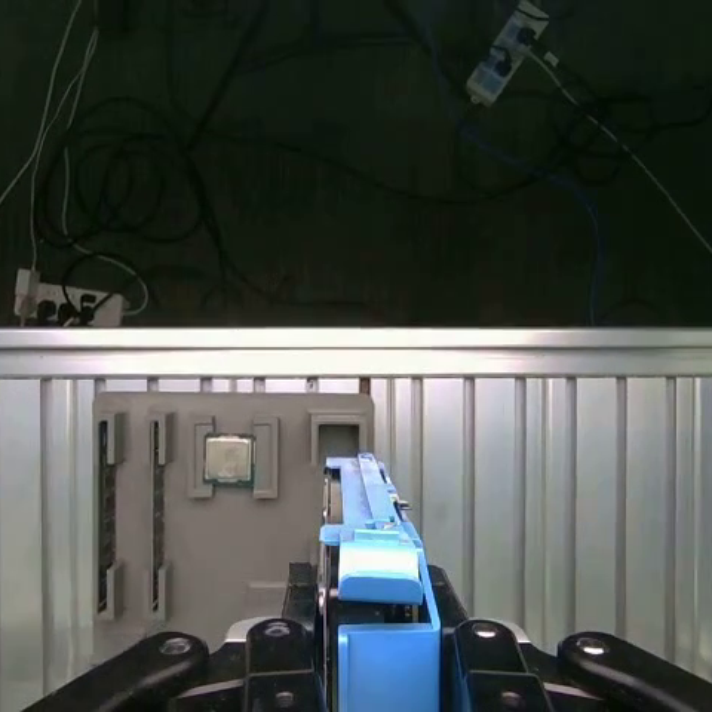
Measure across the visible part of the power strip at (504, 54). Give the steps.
True size ~ 7.9 cm
Opposite edges: (491, 44), (520, 65)
Apparent size = sqrt((520 - 491)**2 + (65 - 44)**2) = 36 px
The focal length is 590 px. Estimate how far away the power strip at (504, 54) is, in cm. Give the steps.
Distance = focal length * true size / apparent size = 590 * 7.9 / 36 = 129.5 cm
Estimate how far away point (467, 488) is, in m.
0.45
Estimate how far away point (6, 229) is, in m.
1.27
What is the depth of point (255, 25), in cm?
127.2
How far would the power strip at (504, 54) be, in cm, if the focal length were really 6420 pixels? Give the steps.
Distance = focal length * true size / apparent size = 6420 * 7.9 / 36 = 1408.8 cm
